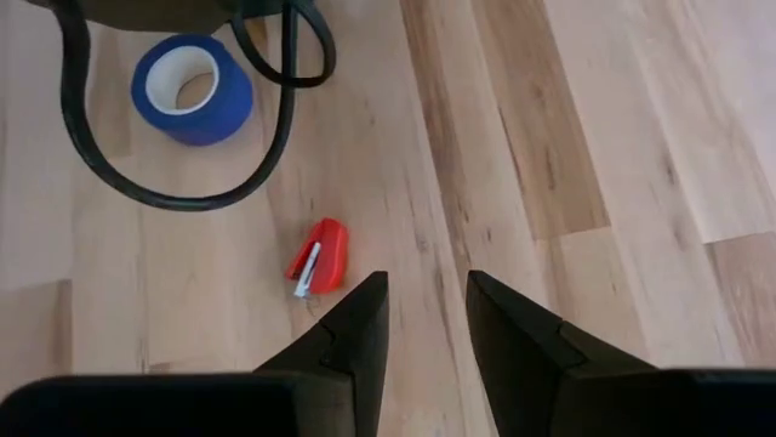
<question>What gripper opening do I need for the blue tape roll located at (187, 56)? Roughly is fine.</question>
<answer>2 inches</answer>
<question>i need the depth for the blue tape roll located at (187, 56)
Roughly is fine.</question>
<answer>9 inches</answer>
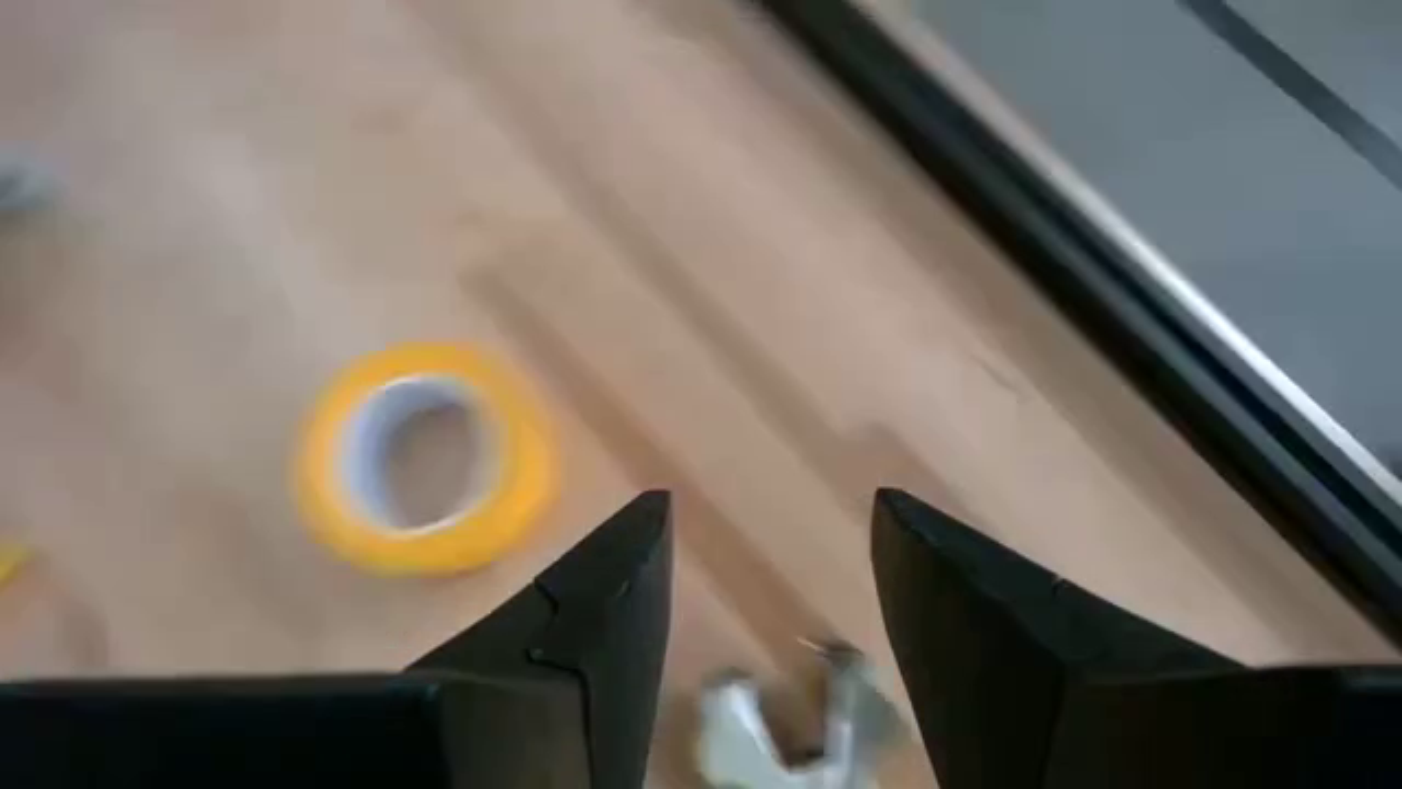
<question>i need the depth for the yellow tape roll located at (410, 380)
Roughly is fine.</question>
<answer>8 inches</answer>
